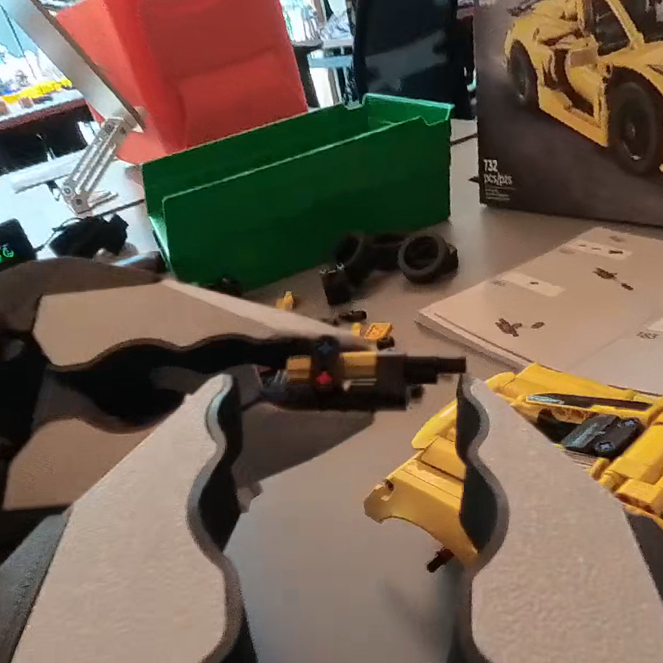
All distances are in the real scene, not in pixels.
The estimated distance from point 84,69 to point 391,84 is 1097 millimetres.
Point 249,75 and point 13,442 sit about 1034 millimetres from each other.
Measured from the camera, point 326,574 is 263 millimetres away.
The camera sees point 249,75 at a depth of 1120 millimetres.
